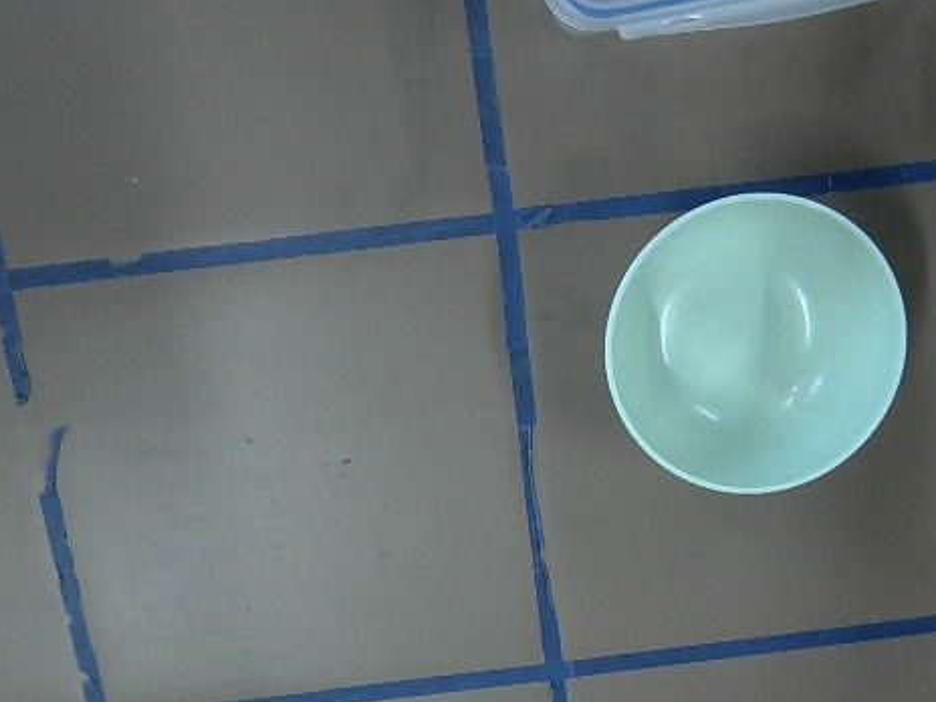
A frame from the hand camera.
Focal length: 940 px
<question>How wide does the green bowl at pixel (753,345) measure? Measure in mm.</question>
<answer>Around 135 millimetres.</answer>
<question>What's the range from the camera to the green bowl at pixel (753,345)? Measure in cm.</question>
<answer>Around 46.8 centimetres.</answer>
